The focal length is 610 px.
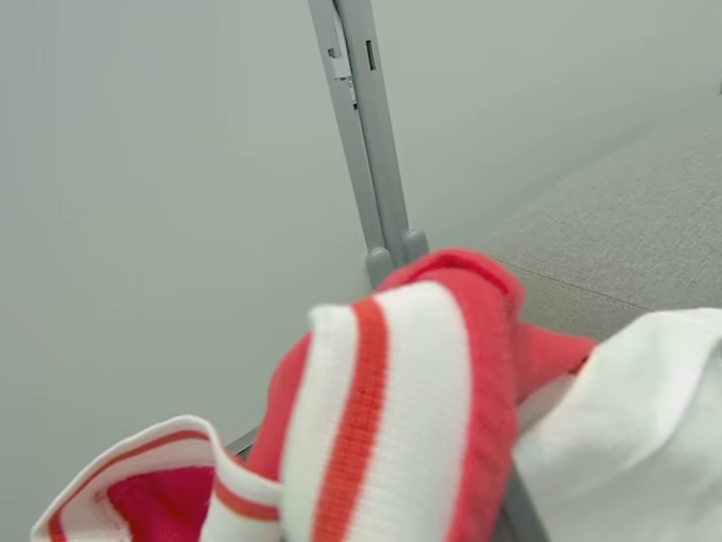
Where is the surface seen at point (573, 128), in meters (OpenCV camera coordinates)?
(0.371, -0.247, 1.062)

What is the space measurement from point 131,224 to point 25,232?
0.330 ft

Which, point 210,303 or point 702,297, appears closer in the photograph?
point 702,297

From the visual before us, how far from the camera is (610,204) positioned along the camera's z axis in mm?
568

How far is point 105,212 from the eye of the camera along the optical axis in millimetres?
648

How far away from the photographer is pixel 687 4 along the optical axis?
116.6cm

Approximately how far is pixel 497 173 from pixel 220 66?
0.479m

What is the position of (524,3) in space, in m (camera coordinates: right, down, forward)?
(0.244, -0.396, 0.918)

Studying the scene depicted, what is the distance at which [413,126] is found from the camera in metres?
0.860

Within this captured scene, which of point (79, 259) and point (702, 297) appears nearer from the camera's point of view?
point (702, 297)

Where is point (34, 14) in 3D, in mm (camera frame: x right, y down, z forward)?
(-291, -229, 571)

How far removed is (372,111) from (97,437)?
523 mm

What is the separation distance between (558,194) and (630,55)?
2.078 feet

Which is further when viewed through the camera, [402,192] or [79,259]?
[402,192]

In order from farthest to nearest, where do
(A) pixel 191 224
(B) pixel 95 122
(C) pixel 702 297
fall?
(A) pixel 191 224 → (B) pixel 95 122 → (C) pixel 702 297

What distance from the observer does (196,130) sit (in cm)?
68.3

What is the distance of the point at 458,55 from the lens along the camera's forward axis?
0.871m

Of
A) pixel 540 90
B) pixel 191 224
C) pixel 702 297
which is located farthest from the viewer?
pixel 540 90

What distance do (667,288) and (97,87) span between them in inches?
21.68

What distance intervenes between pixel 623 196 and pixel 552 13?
0.504m

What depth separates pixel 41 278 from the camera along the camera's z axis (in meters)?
0.627

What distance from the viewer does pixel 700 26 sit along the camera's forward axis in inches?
47.80

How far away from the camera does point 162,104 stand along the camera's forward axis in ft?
2.154
